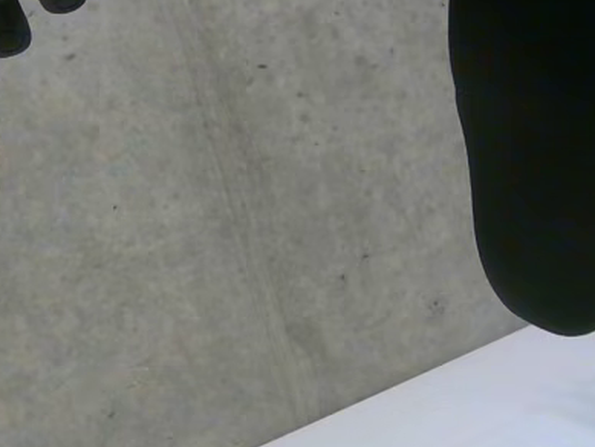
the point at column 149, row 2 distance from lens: 0.660 metres
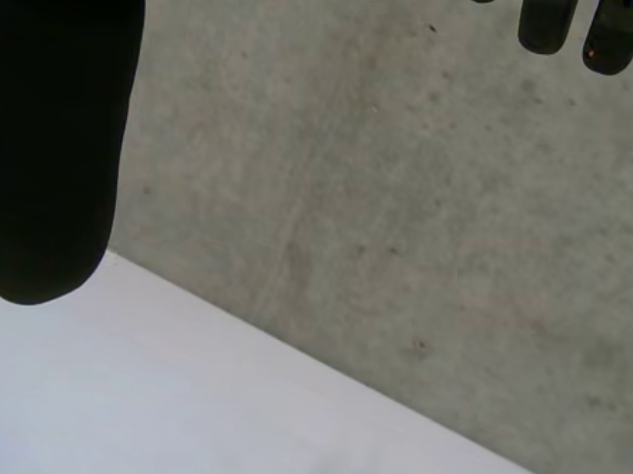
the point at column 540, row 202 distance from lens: 0.612 metres
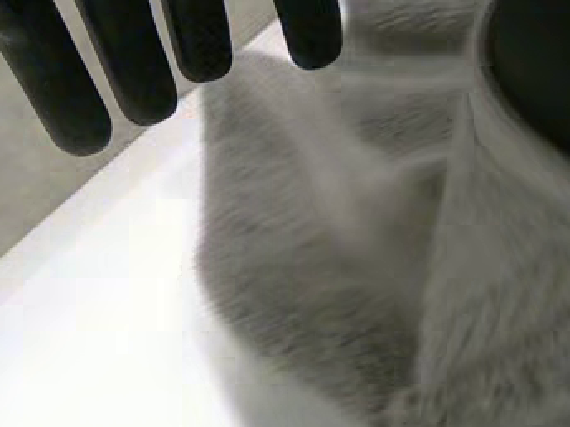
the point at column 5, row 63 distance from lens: 0.602 metres
